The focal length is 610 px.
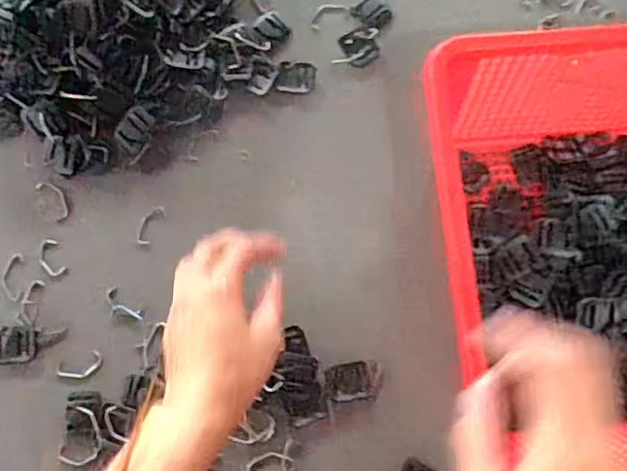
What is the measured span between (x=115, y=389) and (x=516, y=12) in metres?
0.493

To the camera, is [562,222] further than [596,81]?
No

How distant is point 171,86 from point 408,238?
250 millimetres

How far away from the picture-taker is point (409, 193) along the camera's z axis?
0.529 m

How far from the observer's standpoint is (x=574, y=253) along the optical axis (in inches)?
19.82

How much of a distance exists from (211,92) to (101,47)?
0.102 meters

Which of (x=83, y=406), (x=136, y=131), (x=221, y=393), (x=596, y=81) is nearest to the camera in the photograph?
(x=221, y=393)

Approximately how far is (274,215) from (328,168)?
63 millimetres

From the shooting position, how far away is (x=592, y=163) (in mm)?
528

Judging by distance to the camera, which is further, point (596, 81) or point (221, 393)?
point (596, 81)

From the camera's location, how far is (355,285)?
514 millimetres

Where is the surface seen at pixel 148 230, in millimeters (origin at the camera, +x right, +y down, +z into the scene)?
(-142, -5, 522)

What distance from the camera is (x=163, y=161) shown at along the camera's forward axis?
1.764 ft

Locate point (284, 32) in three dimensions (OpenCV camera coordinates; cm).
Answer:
(-2.7, -18.9, 57.0)

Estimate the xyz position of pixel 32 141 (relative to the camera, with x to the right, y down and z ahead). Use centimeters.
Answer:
(-24.8, -8.3, 53.5)

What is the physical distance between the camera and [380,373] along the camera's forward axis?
49.7cm

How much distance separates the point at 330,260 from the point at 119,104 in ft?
0.755

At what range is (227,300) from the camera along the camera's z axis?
36.8 cm

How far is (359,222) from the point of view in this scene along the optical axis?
1.722 ft

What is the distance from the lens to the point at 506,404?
28.5cm

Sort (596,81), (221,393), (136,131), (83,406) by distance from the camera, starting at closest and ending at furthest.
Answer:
(221,393), (83,406), (136,131), (596,81)

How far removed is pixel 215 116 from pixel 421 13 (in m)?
0.217
